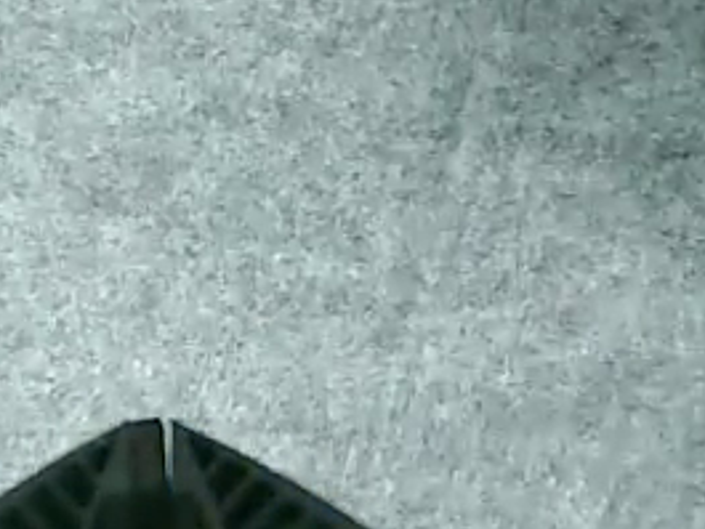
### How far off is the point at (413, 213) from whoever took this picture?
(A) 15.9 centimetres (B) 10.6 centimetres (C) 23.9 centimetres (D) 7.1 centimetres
C

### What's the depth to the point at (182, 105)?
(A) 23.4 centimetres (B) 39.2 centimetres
A

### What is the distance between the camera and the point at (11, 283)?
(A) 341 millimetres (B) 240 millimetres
B

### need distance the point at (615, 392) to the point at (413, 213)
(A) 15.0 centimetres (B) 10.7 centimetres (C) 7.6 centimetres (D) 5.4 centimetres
D

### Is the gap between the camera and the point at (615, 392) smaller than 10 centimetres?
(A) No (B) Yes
A

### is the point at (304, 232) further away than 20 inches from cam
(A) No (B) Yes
A

